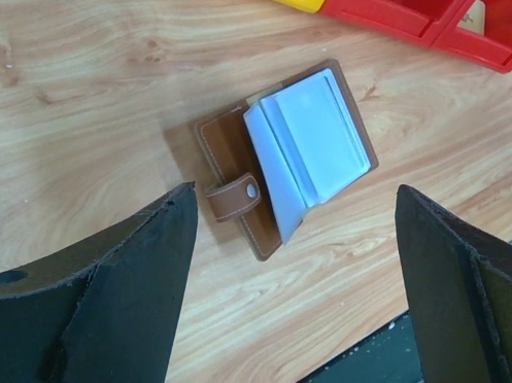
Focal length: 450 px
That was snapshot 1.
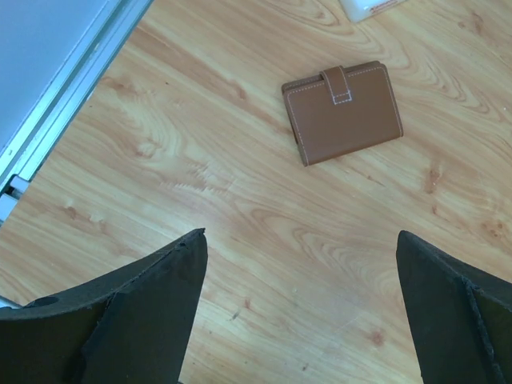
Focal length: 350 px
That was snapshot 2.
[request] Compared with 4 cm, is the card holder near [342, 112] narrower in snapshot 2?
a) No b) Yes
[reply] a
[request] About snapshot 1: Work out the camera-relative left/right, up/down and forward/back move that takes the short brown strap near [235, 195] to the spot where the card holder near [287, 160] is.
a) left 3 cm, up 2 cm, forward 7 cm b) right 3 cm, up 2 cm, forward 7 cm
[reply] b
